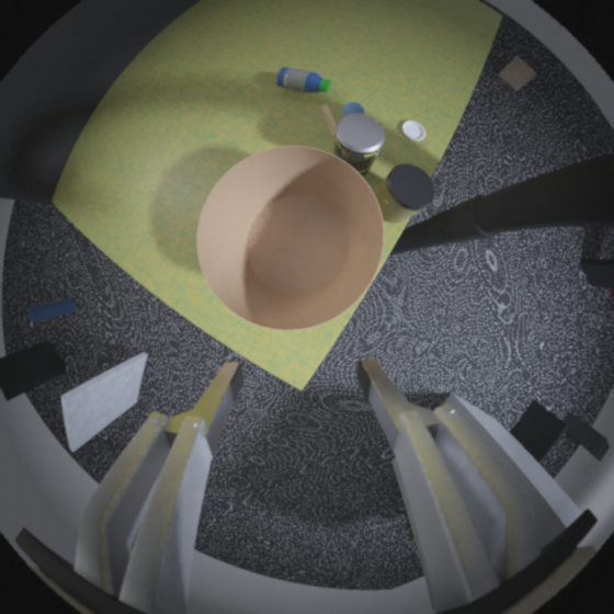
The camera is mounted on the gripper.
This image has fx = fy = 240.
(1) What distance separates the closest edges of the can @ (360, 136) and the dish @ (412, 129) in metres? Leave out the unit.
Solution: 0.095
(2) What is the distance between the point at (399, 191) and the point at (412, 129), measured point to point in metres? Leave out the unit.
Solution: 0.231
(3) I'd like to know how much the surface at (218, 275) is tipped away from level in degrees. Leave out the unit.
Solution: 80
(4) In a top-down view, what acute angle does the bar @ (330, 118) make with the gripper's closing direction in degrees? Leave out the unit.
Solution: 76
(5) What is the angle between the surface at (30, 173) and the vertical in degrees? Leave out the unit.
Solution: 0
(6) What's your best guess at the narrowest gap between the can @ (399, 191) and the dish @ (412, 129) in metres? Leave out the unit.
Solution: 0.119
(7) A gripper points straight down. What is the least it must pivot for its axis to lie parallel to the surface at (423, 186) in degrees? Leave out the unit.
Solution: 90
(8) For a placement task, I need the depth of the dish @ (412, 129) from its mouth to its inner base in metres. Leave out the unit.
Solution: 0.006
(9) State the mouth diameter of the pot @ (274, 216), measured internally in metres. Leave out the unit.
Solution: 0.241
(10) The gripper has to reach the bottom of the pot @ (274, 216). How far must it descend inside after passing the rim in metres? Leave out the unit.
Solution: 0.128
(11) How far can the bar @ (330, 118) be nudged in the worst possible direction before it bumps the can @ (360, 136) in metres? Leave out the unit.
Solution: 0.026
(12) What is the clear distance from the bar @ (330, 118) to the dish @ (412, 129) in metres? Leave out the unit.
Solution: 0.130
